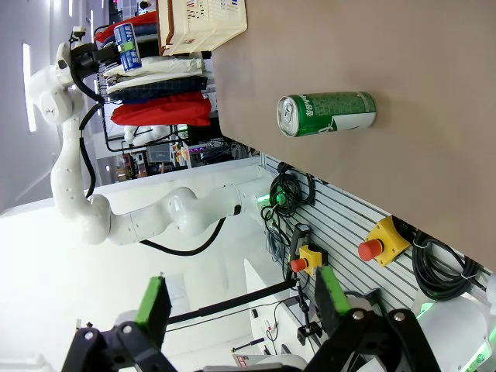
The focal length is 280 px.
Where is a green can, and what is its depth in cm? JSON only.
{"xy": [327, 113], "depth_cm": 32.3}
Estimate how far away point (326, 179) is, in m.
0.506
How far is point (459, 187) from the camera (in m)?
0.248
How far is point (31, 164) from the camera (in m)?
2.533
